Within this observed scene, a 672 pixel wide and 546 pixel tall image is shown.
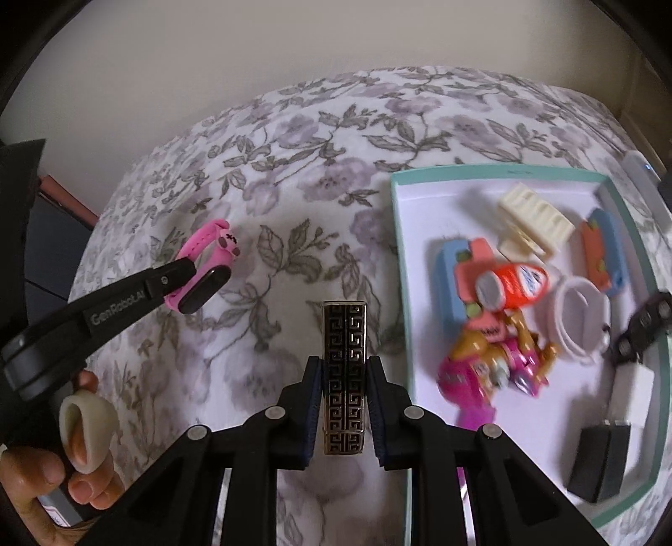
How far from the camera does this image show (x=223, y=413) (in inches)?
7.30

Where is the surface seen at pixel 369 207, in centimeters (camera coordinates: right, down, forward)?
(2.5, -7.5, 21.1)

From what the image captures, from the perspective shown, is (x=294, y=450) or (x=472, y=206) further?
(x=472, y=206)

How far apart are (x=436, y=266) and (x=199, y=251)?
17.1 cm

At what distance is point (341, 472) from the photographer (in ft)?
0.483

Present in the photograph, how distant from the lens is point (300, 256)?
0.214 meters

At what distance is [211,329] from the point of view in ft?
0.712

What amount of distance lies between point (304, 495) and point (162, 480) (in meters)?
0.143

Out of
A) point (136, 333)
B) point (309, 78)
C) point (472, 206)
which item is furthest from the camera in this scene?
point (309, 78)

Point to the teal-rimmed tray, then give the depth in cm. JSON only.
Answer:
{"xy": [405, 267], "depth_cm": 15.6}

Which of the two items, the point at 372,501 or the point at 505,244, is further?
the point at 505,244

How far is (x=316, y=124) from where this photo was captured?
0.274 meters

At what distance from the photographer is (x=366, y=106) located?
0.266 meters

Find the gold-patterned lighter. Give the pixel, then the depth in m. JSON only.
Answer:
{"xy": [343, 366], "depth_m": 0.112}

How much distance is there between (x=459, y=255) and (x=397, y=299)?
5.3cm

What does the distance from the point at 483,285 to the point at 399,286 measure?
6.5cm

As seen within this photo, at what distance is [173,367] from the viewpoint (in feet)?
0.711

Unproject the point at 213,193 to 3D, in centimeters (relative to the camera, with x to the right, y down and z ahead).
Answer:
(-16.6, -13.4, 29.0)

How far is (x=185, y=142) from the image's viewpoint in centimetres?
42.0
